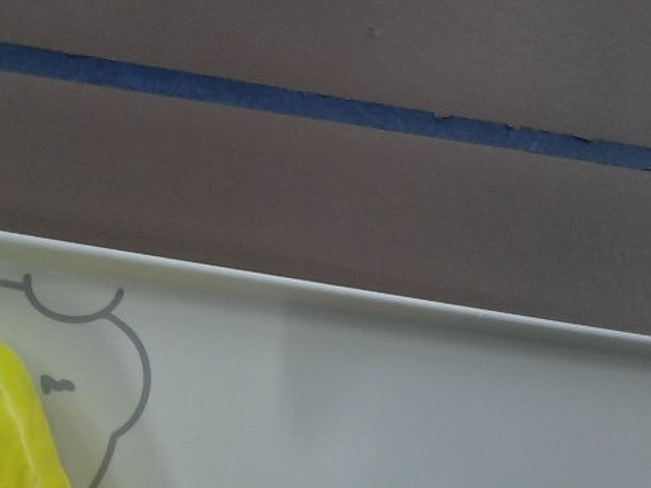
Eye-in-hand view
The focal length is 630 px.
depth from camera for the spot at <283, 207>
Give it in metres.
about 0.227 metres

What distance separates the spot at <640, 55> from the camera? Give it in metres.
about 0.273 metres

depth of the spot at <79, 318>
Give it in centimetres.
about 20.4 centimetres

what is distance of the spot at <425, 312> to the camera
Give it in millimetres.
about 228 millimetres

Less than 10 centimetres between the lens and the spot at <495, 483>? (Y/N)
N

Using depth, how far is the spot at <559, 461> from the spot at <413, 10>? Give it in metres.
about 0.180 metres

